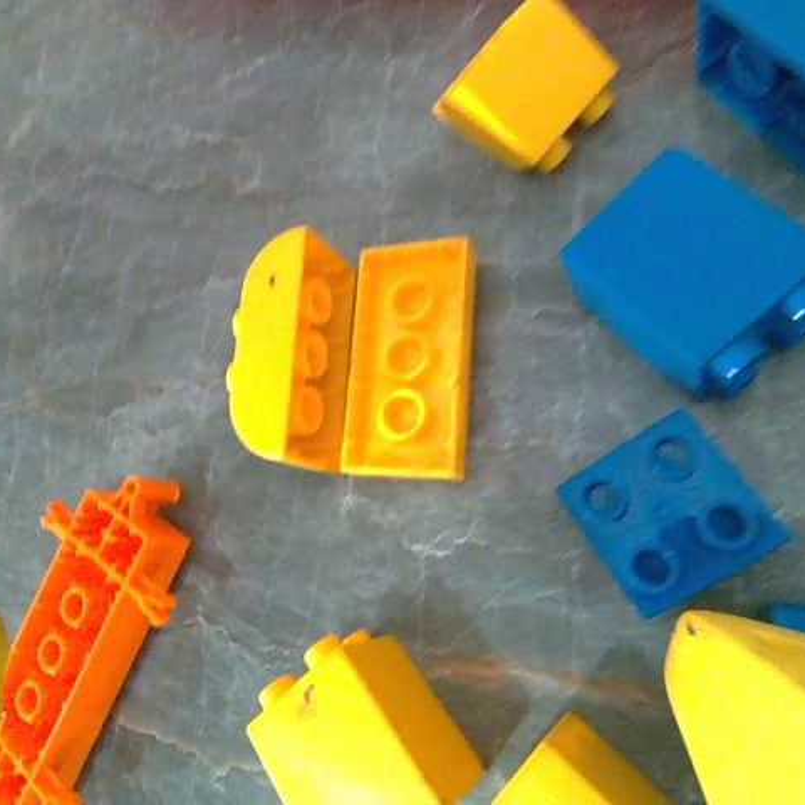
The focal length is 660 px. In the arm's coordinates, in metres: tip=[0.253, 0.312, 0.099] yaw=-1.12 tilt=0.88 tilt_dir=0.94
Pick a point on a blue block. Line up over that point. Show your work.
Blue block: at (696, 269)
Where the gripper would land: (499, 622)
Error right in the picture ≈ 0.053 m
Error up in the picture ≈ 0.069 m
Picture right, in the arm's axes = (cos(yaw), sin(yaw)) = (cos(-1.12), sin(-1.12)) = (0.436, -0.900)
Picture up, in the arm's axes = (-sin(yaw), cos(yaw)) = (0.900, 0.436)
Move = error right × picture right + error up × picture up = 0.053 × (0.436, -0.900) + 0.069 × (0.900, 0.436) = (0.085, -0.018) m
New position = tip + move = (0.253, 0.312) + (0.085, -0.018) = (0.338, 0.294) m
Distance to move = √(0.085² + (-0.018)²) = 0.087 m
Lined up already (within 0.02 m)? 0.087 ≥ 0.02, so no
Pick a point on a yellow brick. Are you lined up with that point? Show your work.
Yellow brick: at (540, 76)
Where the gripper would land: (499, 622)
Error right in the picture ≈ 0.027 m
Error up in the picture ≈ 0.132 m
Picture right, in the arm's axes = (cos(yaw), sin(yaw)) = (cos(-1.12), sin(-1.12)) = (0.436, -0.900)
Picture up, in the arm's axes = (-sin(yaw), cos(yaw)) = (0.900, 0.436)
Move = error right × picture right + error up × picture up = 0.027 × (0.436, -0.900) + 0.132 × (0.900, 0.436) = (0.131, 0.033) m
New position = tip + move = (0.253, 0.312) + (0.131, 0.033) = (0.384, 0.345) m
Distance to move = √(0.131² + 0.033²) = 0.135 m
Lined up (within 0.02 m)? 0.135 ≥ 0.02, so no
